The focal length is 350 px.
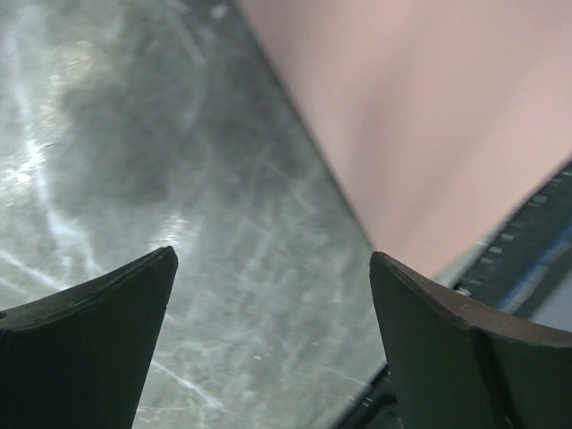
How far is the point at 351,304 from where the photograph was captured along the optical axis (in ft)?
0.83

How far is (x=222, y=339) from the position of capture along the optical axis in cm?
22.4

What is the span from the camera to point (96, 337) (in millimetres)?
89

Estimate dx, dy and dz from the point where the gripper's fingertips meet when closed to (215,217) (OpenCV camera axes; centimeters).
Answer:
(-3.1, -1.7, 3.7)

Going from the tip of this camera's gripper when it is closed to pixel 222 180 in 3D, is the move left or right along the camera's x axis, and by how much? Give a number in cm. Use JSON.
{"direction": "left", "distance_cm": 2.6}

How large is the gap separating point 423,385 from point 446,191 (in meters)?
0.17

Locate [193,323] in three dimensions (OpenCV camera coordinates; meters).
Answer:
(-0.055, 0.064, 0.210)

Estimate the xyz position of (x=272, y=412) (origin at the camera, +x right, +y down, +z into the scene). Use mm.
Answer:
(-10, 154, 273)

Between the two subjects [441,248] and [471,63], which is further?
[441,248]

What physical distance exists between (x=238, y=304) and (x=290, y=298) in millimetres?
35

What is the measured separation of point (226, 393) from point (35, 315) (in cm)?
19.9

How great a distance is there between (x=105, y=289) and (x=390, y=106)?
16.7cm

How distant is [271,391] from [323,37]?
0.784 feet

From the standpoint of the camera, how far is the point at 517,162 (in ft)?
0.82

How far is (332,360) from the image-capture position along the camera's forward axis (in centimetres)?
27.2

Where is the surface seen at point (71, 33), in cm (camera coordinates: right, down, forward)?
(-8.3, -7.1, 13.4)

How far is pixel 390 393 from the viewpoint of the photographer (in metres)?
0.32

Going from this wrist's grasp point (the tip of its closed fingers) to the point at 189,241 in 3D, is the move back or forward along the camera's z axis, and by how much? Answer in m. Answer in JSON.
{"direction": "forward", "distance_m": 0.038}

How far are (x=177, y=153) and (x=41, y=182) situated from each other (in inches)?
2.33

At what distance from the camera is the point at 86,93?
14.4 centimetres

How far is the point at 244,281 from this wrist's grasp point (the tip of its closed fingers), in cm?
6.7

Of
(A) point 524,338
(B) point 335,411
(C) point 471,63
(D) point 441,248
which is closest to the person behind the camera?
(A) point 524,338

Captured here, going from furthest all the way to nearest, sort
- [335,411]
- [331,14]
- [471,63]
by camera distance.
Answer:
[335,411], [471,63], [331,14]

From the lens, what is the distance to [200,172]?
0.17m

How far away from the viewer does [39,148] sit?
146 mm

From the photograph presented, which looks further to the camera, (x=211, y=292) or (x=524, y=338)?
(x=211, y=292)

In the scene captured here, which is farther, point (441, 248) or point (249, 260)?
point (441, 248)
